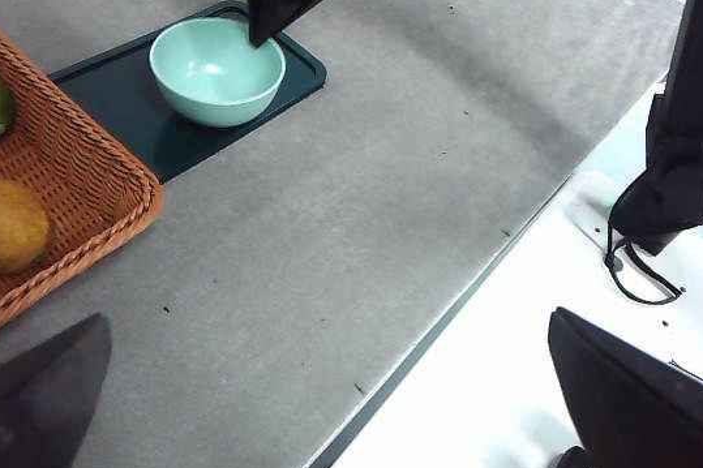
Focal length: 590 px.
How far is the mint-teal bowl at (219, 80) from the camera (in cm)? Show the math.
Real span ≈ 12.4 cm
Edge pixels: (158, 36), (269, 102)
Span in pixels = √((269 - 158)² + (102 - 36)²) = 129 px
Distance = focal length · real span / span in pixels = 590 · 12.4 / 129 = 56.7 cm
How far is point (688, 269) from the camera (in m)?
0.581
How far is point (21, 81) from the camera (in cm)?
49.4
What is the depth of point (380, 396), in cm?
45.1
